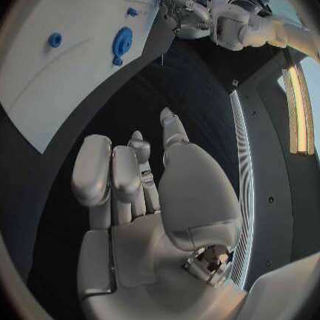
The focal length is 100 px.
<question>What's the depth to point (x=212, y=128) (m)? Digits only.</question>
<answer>1.147</answer>
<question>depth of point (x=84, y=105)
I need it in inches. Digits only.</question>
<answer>7.7</answer>
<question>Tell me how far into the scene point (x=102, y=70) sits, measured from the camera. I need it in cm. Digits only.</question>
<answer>17.1</answer>
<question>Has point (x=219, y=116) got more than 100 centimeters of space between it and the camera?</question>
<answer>yes</answer>
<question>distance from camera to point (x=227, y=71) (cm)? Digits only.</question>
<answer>194.1</answer>
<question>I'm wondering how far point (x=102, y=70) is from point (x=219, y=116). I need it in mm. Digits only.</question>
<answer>1654</answer>
